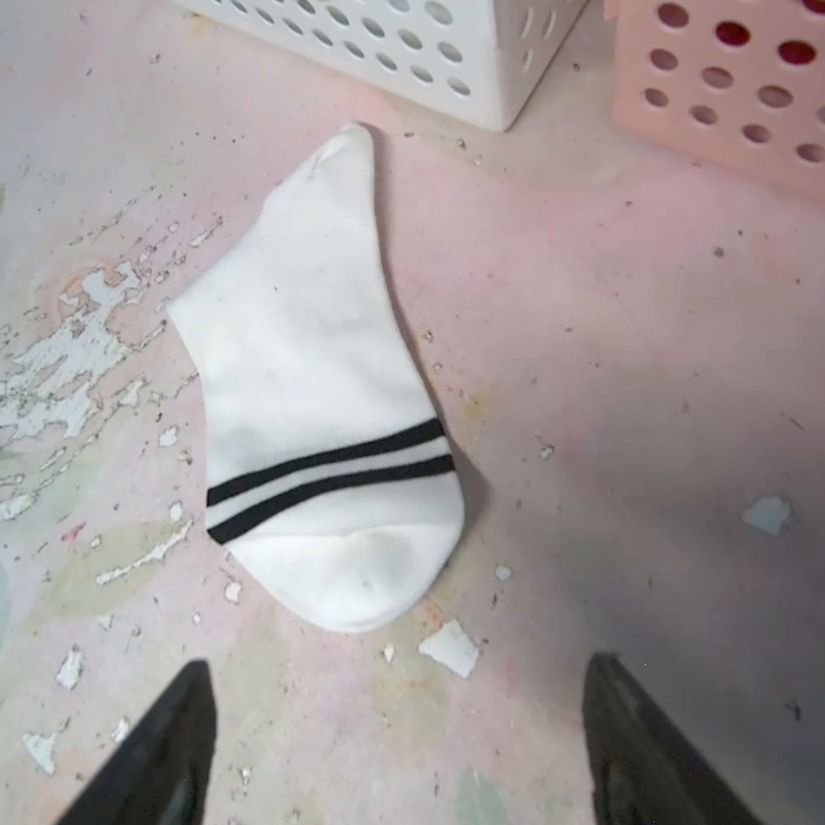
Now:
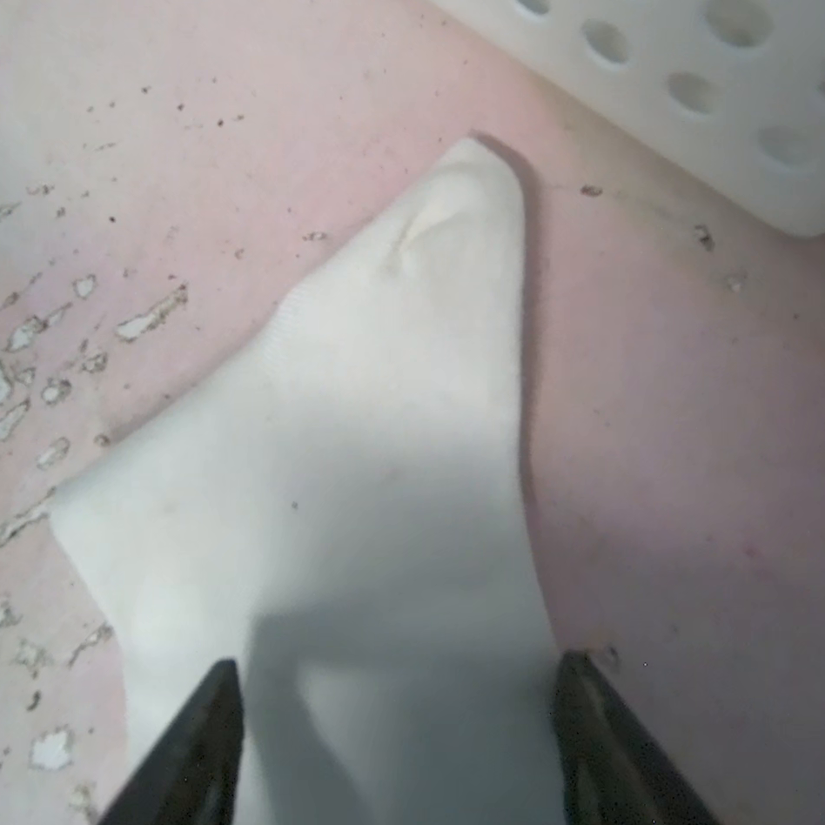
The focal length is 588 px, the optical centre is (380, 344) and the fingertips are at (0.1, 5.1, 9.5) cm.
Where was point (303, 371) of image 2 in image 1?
[276, 228]
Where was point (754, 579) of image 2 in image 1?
[492, 286]
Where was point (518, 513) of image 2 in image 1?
[380, 277]
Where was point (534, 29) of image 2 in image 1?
[363, 64]
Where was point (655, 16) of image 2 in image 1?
[391, 45]
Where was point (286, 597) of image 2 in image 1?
[273, 332]
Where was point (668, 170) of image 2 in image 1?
[444, 118]
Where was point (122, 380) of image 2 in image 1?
[193, 265]
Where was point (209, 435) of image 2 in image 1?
[236, 263]
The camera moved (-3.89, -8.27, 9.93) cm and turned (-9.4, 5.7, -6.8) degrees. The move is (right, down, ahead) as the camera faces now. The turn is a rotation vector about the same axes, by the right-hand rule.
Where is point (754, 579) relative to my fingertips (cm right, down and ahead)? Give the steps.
In image 1: (492, 286)
Lens distortion: small
With the camera's turn undone = (492, 286) rotated by (9.4, -5.7, 6.8) degrees = (447, 198)
Shift in y = 198 - 579 = -381 px
Pixels from centre = 198 - 344 = -146 px
Depth = (focal length * move down - pixels from centre * move ahead) / shift = (588 * (-8.27) - (-146) * 9.93) / (-381) = (-4862.76 - (-1449.78)) / (-381) = -3412.98 / (-381) = 9.0 cm
Right of the camera: about 5.7 cm
Down from the camera: about 3.3 cm
Offset = (right, down, depth) - fingertips = (5.7, 3.3, 9.0) - (0.1, 5.1, 9.5) = (5.6, -1.8, -0.5) cm
Is that point where the fingertips would close? no
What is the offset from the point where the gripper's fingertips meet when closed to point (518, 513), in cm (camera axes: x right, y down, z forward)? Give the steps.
In image 1: (380, 277)
Lens distortion: small
With the camera's turn undone = (380, 277) rotated by (9.4, -5.7, 6.8) degrees = (334, 173)
Shift in y = 173 - 513 = -340 px
Pixels from centre = 173 - 344 = -171 px
Depth = (focal length * move down - pixels from centre * move ahead) / shift = (588 * (-8.27) - (-171) * 9.93) / (-340) = (-4862.76 - (-1698.03)) / (-340) = -3164.73 / (-340) = 9.3 cm
Right of the camera: about 2.2 cm
Down from the camera: about 2.5 cm
Offset = (right, down, depth) - fingertips = (2.2, 2.5, 9.3) - (0.1, 5.1, 9.5) = (2.1, -2.6, -0.2) cm
Is that point where the fingertips would close? no
